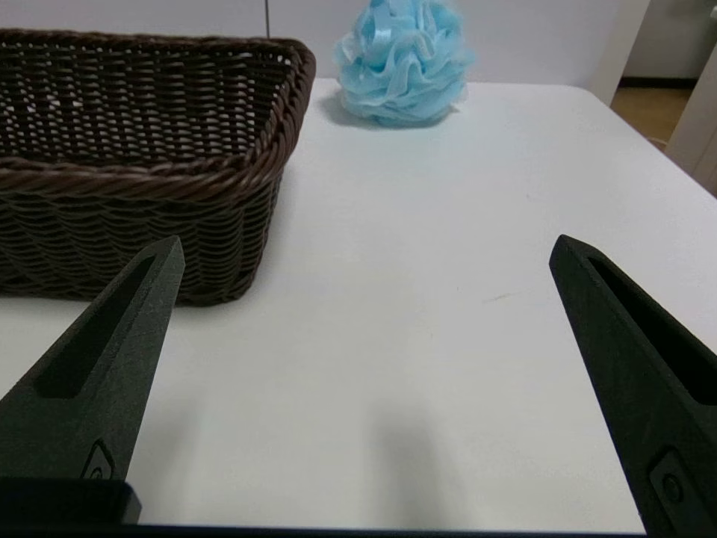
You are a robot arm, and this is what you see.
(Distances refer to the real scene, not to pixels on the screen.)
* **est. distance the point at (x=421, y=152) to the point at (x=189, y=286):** 27.2 cm
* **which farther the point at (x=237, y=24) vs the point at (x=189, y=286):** the point at (x=237, y=24)
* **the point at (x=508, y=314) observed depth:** 29.0 cm
